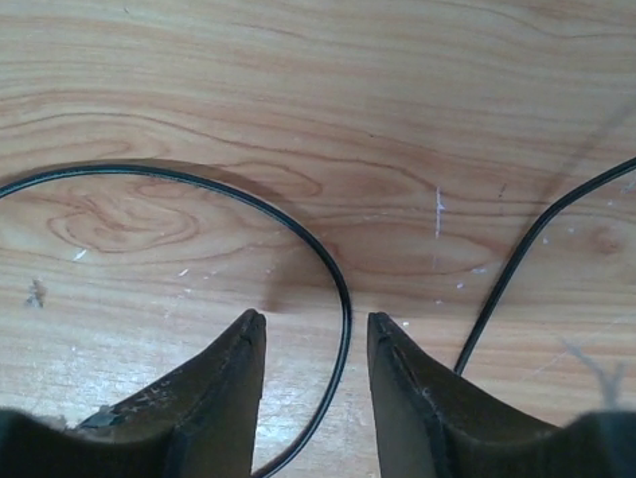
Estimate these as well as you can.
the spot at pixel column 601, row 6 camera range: 5 inches
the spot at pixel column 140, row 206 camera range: 6 inches
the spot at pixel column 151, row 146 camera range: 6 inches
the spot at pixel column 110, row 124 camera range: 6 inches
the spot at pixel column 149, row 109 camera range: 6 inches
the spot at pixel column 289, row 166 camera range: 6 inches
